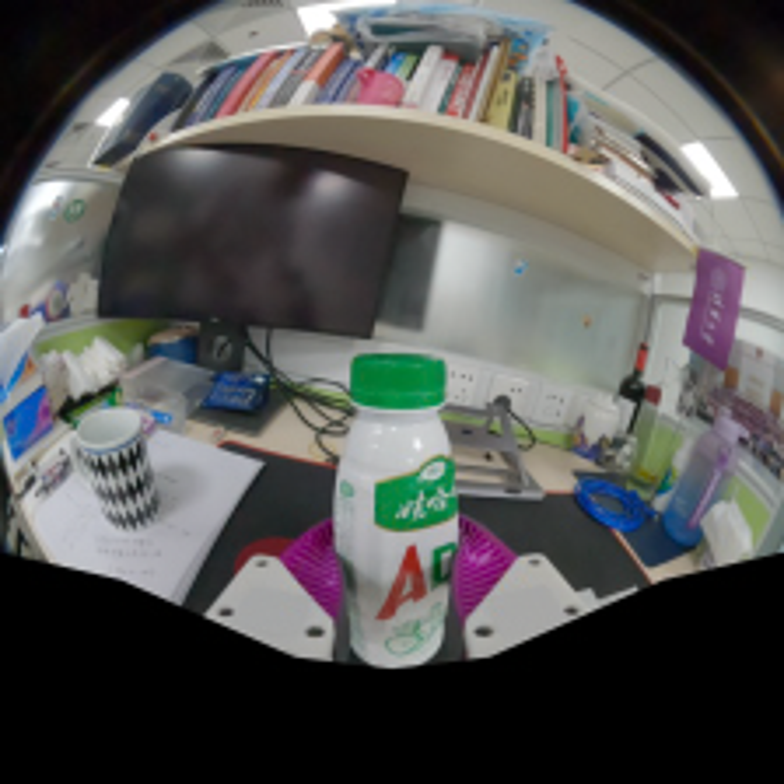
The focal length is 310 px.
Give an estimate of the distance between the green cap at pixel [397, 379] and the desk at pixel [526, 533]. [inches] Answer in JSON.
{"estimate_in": 13.2}

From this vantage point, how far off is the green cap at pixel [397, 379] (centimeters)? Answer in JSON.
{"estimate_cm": 9.7}

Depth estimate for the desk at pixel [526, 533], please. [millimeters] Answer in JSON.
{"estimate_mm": 325}

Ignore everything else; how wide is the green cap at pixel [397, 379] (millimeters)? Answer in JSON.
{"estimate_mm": 17}

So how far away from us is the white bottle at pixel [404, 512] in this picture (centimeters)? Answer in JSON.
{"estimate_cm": 9.6}

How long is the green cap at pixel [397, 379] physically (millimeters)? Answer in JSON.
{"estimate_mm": 32}

